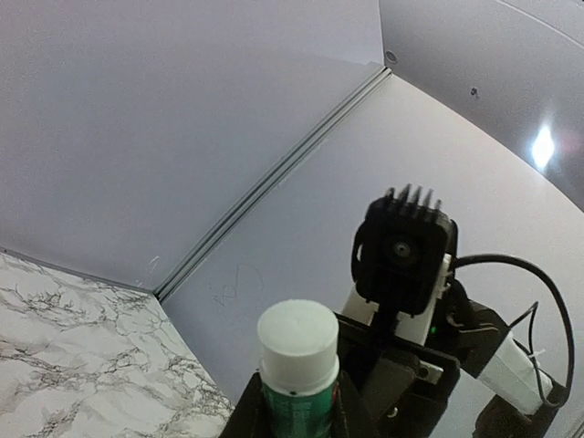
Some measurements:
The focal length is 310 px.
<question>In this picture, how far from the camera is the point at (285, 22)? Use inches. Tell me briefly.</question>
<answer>Somewhere near 21 inches.</answer>
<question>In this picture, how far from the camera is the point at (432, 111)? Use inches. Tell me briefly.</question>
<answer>Somewhere near 31 inches.</answer>
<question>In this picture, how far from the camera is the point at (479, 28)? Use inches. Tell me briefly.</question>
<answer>Somewhere near 57 inches.</answer>
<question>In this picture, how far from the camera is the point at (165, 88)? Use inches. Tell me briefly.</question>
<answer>Somewhere near 18 inches.</answer>
